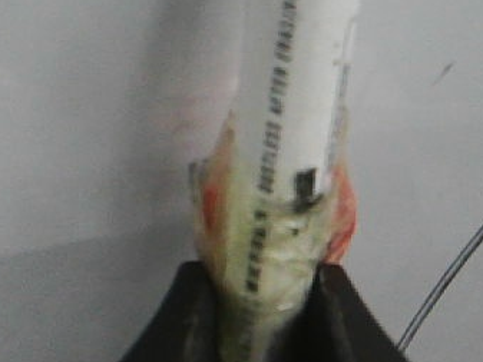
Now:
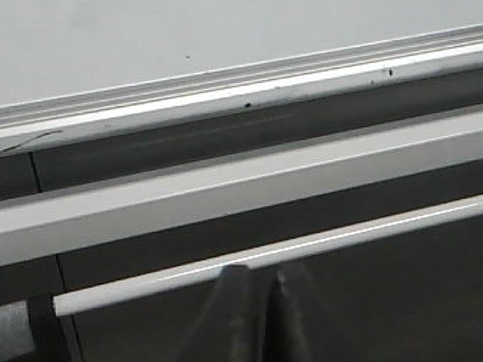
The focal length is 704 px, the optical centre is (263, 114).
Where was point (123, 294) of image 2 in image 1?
out of view
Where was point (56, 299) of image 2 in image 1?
out of view
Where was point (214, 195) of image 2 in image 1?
out of view
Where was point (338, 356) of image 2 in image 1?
on the gripper
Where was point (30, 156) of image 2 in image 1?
out of view
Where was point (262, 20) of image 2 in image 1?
out of view
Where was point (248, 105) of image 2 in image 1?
out of view
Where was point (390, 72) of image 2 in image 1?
out of view
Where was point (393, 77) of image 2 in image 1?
out of view
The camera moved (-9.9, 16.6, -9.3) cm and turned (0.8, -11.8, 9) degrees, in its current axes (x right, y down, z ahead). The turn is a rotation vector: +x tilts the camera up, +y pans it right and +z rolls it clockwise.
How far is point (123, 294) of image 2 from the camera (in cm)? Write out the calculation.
Match in image 1: out of view, so can't triangulate
Estimated depth ≈ 33.4 cm
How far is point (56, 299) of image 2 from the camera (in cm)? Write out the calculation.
Match in image 1: out of view, so can't triangulate
Estimated depth ≈ 32.6 cm
